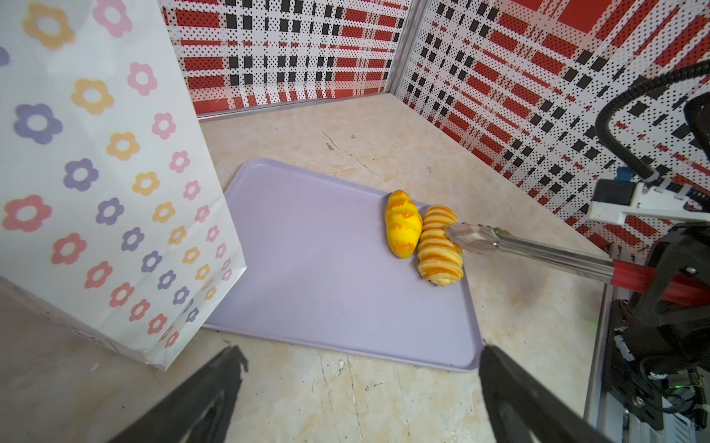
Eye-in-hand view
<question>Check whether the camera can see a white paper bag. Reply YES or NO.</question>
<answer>YES.</answer>
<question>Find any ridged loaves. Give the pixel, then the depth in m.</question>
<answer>x=439, y=245, 0.375 m</answer>
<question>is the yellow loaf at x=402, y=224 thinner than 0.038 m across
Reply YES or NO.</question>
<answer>NO.</answer>
